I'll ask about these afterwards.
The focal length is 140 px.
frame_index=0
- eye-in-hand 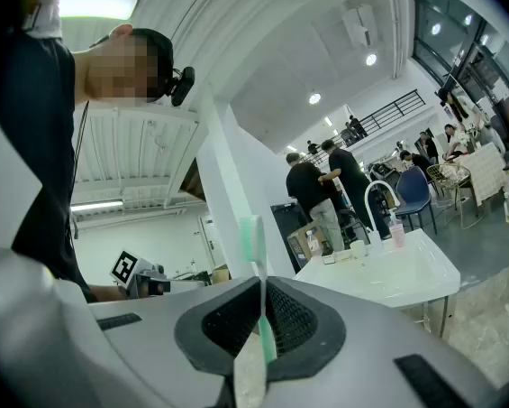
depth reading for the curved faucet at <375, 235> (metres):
0.54
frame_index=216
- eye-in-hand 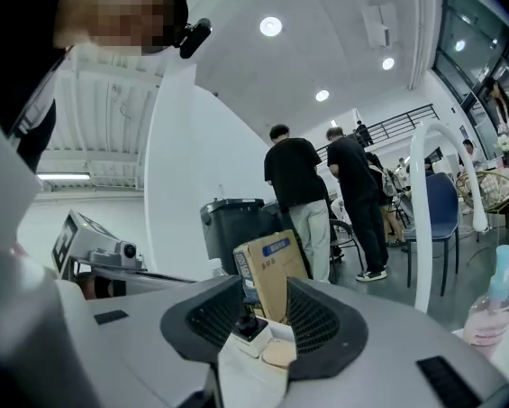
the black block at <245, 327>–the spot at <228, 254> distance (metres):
0.72
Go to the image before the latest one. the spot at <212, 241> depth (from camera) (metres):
4.31
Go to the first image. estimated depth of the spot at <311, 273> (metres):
0.70
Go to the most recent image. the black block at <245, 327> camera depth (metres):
0.22
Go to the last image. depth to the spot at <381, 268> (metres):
0.89
